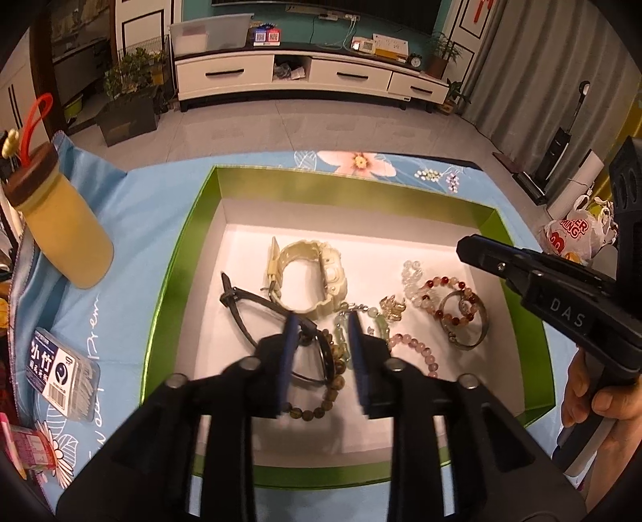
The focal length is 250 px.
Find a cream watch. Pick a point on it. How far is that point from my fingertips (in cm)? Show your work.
Where the fingertips would meet: pixel (320, 318), depth ≈ 13.1 cm
Cream watch: pixel (313, 251), depth ≈ 20.6 cm
Forward = object depth - fingertip depth = 20.6 - 13.1 = 7.5 cm
Right of the fingertips ≈ -0.6 cm
Down from the fingertips ≈ -3.7 cm
Distance = √(forward² + right² + down²) = √(7.5² + (-0.6)² + (-3.7)²) = 8.4 cm
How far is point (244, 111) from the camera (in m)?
1.280
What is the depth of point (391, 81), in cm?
143.0
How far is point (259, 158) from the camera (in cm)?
29.1
